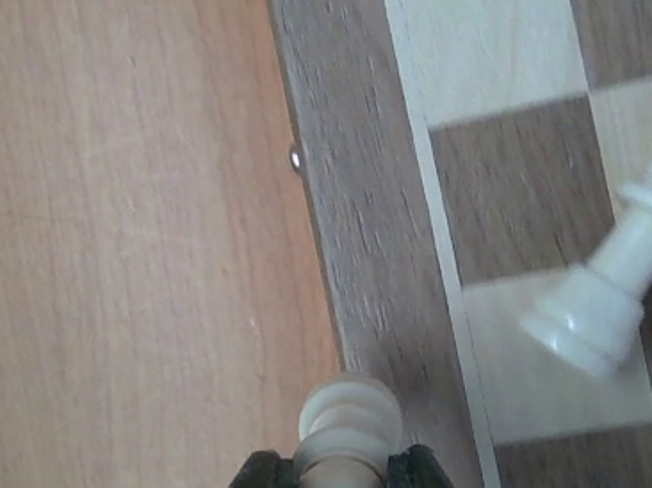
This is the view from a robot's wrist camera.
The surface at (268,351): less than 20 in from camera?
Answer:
Yes.
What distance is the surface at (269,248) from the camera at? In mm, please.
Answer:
The surface at (269,248) sits about 164 mm away.
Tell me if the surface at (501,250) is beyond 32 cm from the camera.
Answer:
No.
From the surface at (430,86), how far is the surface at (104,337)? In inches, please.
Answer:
4.0 in
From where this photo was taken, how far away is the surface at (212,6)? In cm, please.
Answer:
It's roughly 16.5 cm from the lens.
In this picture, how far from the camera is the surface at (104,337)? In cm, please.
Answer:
17.3 cm from the camera.
